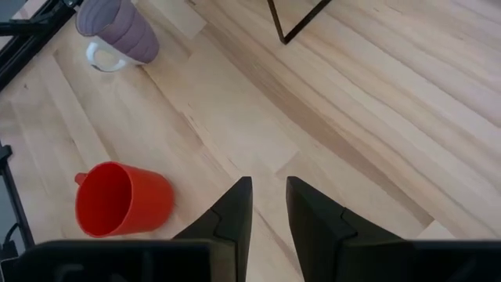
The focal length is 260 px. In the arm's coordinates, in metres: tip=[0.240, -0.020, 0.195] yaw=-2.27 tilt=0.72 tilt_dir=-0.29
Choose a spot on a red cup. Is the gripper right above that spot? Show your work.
Red cup: pixel (110, 208)
Going straight down, the gripper lands at: (316, 206)
Error right in the image ~ -0.261 m
Error up in the image ~ -0.002 m
Image right, in the arm's axes = (cos(yaw), sin(yaw)) = (cos(-2.27), sin(-2.27)) = (-0.644, -0.765)
Image up, in the arm's axes = (-sin(yaw), cos(yaw)) = (0.765, -0.644)
Move = error right * image right + error up * image up = -0.261 * (-0.644, -0.765) + (-0.002) * (0.765, -0.644) = (0.167, 0.201) m
Target = tip + move = (0.240, -0.020) + (0.167, 0.201) = (0.407, 0.181) m
Length of the move = sqrt(0.167**2 + 0.201**2) = 0.261 m
Lined up (within 0.02 m)? 0.261 >= 0.02, so no
